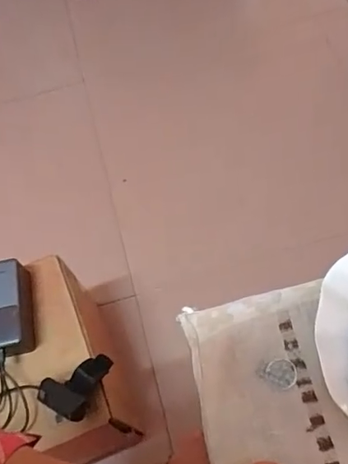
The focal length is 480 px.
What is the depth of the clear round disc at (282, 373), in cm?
37.7
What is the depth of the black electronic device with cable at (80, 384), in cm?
64.6
